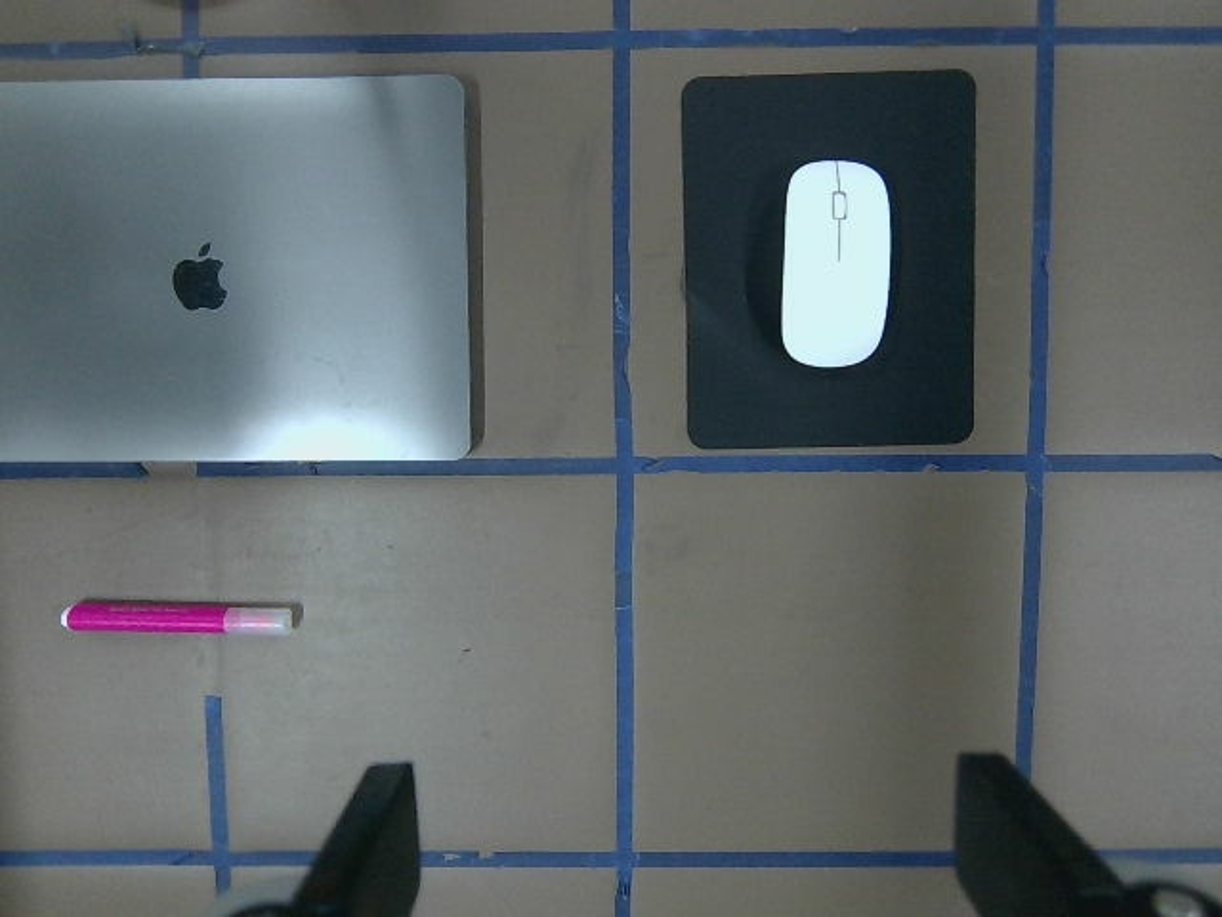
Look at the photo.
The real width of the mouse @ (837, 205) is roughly 57 mm.
